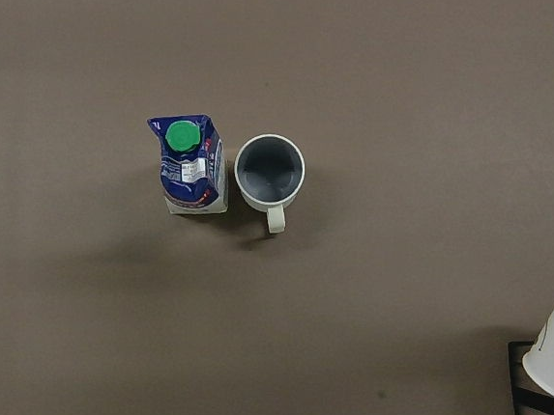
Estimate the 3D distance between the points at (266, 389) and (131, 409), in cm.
17.1
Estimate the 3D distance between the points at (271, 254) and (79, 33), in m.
0.39
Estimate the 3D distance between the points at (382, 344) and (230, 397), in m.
0.20
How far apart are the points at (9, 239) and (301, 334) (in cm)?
39.4
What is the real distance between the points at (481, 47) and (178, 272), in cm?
49.9
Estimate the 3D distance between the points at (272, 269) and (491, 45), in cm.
41.8
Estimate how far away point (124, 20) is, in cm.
88.6
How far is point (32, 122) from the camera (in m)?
0.88
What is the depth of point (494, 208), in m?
0.86
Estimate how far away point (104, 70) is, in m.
0.88
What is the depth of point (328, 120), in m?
0.87
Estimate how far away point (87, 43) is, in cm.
88.4
